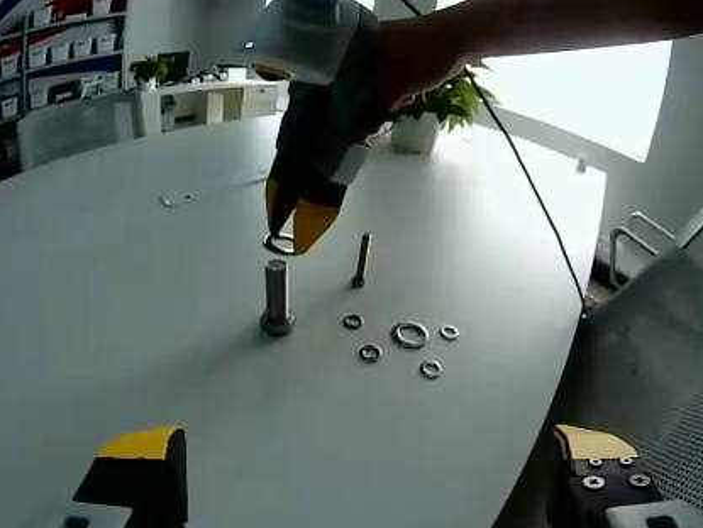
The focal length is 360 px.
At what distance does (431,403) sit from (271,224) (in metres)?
0.195

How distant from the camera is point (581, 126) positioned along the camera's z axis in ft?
6.663

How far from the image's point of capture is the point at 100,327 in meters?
0.279

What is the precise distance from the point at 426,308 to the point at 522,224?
0.377m

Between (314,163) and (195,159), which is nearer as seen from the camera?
(314,163)

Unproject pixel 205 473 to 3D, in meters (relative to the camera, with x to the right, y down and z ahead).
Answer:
(-0.094, 0.133, 0.188)

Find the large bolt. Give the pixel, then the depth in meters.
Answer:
[278,298], 0.291 meters

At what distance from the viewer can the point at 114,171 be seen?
0.650 m

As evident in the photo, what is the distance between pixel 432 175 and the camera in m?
0.808

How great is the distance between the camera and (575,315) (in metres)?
0.386

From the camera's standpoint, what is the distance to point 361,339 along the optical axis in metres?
0.317

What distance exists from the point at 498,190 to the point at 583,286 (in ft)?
1.321

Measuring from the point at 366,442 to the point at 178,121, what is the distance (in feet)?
12.576

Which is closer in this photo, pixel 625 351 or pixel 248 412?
pixel 248 412

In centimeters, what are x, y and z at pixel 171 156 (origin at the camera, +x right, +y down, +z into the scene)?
(-43.0, -26.2, 75.9)

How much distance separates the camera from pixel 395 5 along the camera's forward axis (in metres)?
2.517

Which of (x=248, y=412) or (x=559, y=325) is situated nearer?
(x=248, y=412)

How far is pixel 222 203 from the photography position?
1.761 ft
